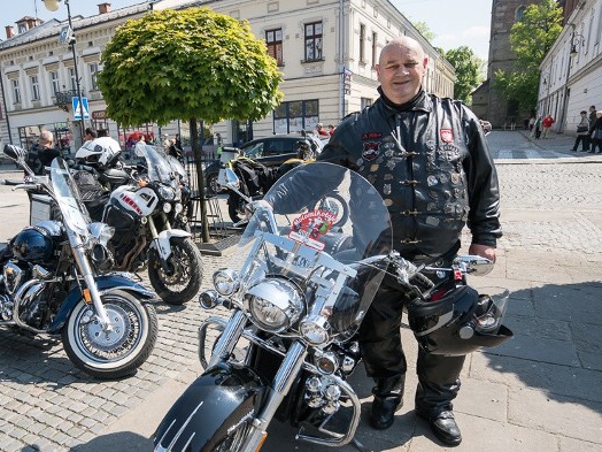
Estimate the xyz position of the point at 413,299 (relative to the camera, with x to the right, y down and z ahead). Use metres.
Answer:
(0.56, 0.38, 2.52)

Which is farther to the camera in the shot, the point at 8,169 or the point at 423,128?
the point at 8,169

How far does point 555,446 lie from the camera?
8.65 feet

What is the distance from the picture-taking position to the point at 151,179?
475 cm

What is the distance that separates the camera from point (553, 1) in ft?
165

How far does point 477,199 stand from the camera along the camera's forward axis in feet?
9.08

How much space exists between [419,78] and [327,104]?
23763 millimetres

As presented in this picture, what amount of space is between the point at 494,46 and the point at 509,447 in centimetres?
6405

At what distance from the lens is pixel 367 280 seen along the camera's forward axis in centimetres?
205

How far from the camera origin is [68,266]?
3.31 m

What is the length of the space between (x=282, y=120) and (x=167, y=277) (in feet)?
74.7

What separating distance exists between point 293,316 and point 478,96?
70.0 meters

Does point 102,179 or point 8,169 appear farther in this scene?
point 8,169

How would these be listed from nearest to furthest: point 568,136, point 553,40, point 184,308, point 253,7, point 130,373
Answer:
point 130,373, point 184,308, point 253,7, point 568,136, point 553,40

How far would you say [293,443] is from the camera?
2.55m

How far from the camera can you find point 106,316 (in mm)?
3065

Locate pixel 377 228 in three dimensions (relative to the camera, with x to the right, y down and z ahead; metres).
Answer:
(0.31, 0.01, 2.07)

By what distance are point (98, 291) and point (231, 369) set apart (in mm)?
1692

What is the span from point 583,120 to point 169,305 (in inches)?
873

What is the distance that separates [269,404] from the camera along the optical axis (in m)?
1.85

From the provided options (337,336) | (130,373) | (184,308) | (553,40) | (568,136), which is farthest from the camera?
(553,40)

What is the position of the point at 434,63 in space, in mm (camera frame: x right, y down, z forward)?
(12750, -15822, 50139)

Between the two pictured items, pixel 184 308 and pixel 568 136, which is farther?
pixel 568 136
